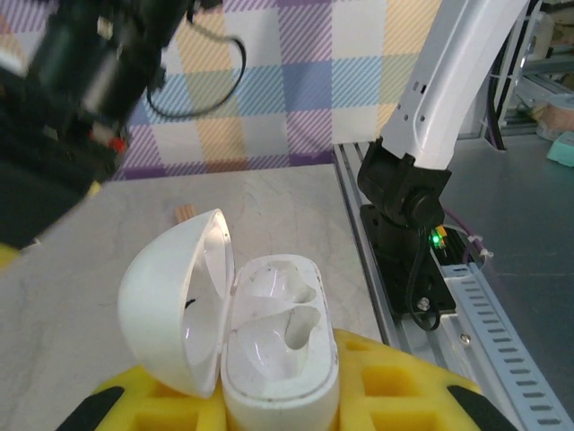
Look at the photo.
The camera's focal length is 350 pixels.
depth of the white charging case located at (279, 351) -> 0.060 m
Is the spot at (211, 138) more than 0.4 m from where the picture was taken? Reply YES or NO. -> YES
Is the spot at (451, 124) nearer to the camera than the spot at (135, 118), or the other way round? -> The spot at (451, 124)
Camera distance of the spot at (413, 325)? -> 0.378 m
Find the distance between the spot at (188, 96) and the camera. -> 0.650 m
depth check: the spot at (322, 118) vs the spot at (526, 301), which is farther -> The spot at (322, 118)
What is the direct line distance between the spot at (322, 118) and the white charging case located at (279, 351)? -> 0.661 m
